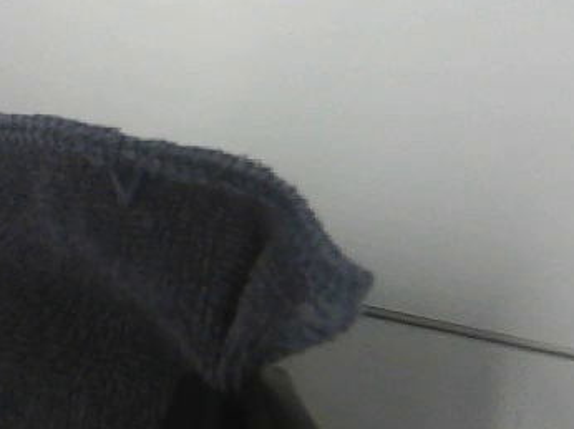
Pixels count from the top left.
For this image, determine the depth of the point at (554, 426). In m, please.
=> 0.212 m
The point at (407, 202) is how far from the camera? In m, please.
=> 0.238 m
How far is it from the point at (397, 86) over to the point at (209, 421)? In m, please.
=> 0.172 m
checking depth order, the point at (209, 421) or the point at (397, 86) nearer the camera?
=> the point at (209, 421)
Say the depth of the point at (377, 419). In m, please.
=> 0.218 m
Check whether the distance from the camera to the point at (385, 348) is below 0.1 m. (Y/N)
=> N
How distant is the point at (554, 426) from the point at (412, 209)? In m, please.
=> 0.067 m
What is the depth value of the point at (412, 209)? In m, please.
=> 0.237 m
